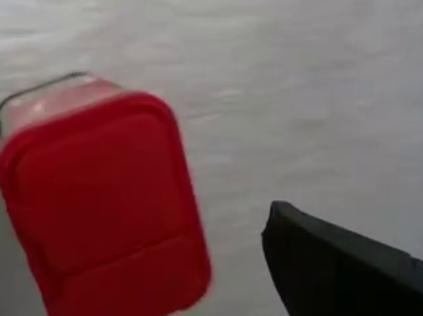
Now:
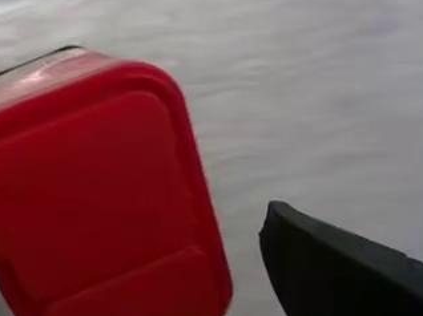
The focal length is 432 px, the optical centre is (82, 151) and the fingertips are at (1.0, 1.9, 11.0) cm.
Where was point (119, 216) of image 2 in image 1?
[124, 207]
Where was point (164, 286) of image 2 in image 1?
[155, 265]
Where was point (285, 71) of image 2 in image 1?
[260, 98]
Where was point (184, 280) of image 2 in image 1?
[171, 261]
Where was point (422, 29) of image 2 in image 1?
[378, 67]
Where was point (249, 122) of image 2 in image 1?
[230, 141]
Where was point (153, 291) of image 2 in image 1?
[147, 269]
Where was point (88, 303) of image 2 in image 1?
[96, 276]
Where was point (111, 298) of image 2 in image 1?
[114, 273]
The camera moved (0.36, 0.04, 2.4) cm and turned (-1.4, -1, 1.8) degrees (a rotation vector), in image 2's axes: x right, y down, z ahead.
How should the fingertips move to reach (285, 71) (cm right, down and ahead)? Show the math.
Match in image 1: (260, 98)
Lens distortion: small
Corrected for the turn = (260, 98) rotated by (1.4, 1, -1.8) degrees = (268, 81)
Parallax in x = 268 - 285 = -17 px
Pixels from centre = 268 - 82 = 186 px
Depth = (focal length × move right - pixels from centre × move ahead) / parallax = (432 × 0.36 - 186 × 2.4) / (-17) = (155.52 - 446.4) / (-17) = -290.88 / (-17) = 17.1 cm
Right of the camera = (x - centre x) × depth / focal length = (285 - 82) × 17.1 / 432 = 8.0 cm
Down from the camera = (y - centre y) × depth / focal length = (71 - 151) × 17.1 / 432 = -3.2 cm
Offset = (right, down, depth) - fingertips = (8.0, -3.2, 17.1) - (1.0, 1.9, 11.0) = (7.0, -5.1, 6.1) cm
Would closing now pinch that exact spot? no
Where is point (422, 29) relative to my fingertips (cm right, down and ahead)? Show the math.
Match in image 1: (378, 67)
Lens distortion: small
Corrected for the turn = (378, 67) rotated by (1.4, 1, -1.8) degrees = (388, 45)
Parallax in x = 388 - 422 = -34 px
Pixels from centre = 388 - 82 = 306 px
Depth = (focal length × move right - pixels from centre × move ahead) / parallax = (432 × 0.36 - 306 × 2.4) / (-34) = (155.52 - 734.4) / (-34) = -578.88 / (-34) = 17.0 cm
Right of the camera ≈ 13.6 cm
Down from the camera ≈ -4.9 cm
Offset = (right, down, depth) - fingertips = (13.6, -4.9, 17.0) - (1.0, 1.9, 11.0) = (12.6, -6.8, 6.0) cm
Would closing now pinch that exact spot? no
